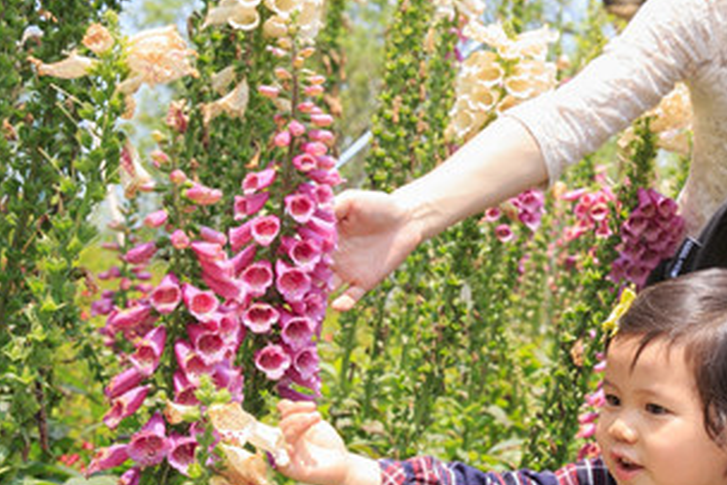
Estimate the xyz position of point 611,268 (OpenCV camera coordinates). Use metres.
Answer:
(0.56, 0.06, 3.09)

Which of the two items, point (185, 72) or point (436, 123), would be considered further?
point (436, 123)

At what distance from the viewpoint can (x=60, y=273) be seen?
202 cm

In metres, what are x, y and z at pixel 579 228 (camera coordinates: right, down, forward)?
(0.59, -0.04, 3.75)

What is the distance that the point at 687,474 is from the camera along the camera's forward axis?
2.14 meters

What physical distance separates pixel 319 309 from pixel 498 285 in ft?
4.23

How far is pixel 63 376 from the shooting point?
133 inches

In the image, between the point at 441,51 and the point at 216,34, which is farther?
the point at 441,51

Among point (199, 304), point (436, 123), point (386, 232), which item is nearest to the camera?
point (199, 304)

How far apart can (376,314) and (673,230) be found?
0.84m

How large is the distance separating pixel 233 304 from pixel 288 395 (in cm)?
32

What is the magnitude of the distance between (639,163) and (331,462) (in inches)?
49.6

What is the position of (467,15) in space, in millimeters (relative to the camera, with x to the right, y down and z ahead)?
(272, -596, 3576)

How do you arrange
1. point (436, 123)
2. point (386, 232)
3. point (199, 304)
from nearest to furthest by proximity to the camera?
1. point (199, 304)
2. point (386, 232)
3. point (436, 123)

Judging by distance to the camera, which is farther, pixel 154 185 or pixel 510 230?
pixel 510 230

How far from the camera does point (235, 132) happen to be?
2282 mm

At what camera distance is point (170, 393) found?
216 cm

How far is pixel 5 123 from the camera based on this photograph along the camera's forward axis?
2361 mm

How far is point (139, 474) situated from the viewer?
224 cm

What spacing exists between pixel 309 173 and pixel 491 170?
18.9 inches

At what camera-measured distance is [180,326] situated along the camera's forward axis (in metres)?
2.14

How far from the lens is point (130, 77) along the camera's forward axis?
7.08 ft

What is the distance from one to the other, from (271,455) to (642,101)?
3.79 ft
